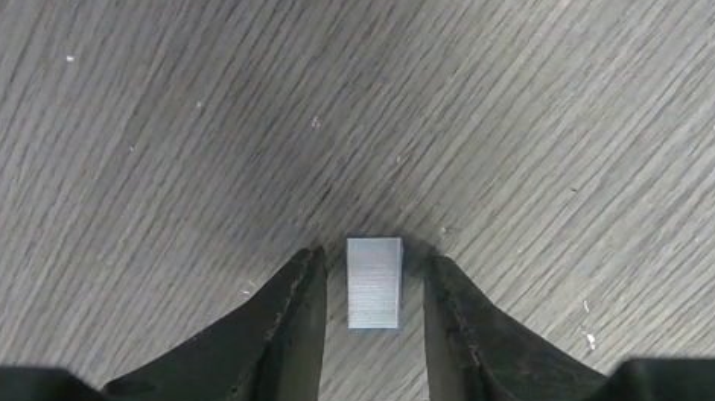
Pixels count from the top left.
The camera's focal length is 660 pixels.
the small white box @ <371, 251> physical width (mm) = 12
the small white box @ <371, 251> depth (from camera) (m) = 0.15
